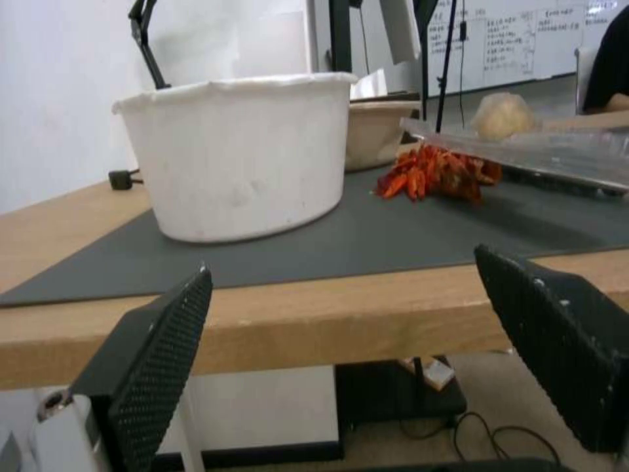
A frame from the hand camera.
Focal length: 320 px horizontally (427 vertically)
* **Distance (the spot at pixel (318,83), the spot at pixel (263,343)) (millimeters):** 157
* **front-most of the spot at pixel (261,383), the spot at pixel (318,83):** spot at pixel (318,83)
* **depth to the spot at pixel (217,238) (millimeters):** 260
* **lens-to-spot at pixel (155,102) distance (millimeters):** 229
